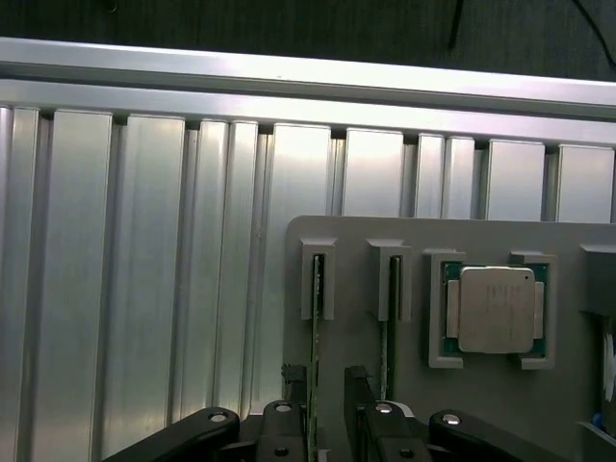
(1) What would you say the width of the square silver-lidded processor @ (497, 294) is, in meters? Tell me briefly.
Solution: The square silver-lidded processor @ (497, 294) has a width of 0.038 meters.
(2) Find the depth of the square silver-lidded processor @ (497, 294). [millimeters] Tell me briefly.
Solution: The depth of the square silver-lidded processor @ (497, 294) is 187 millimeters.
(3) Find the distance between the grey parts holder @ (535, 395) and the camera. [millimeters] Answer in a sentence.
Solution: The range from the camera to the grey parts holder @ (535, 395) is 200 millimeters.
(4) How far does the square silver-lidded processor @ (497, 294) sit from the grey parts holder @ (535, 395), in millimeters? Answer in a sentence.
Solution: A straight line from the grey parts holder @ (535, 395) to the square silver-lidded processor @ (497, 294) would be 64 millimeters long.
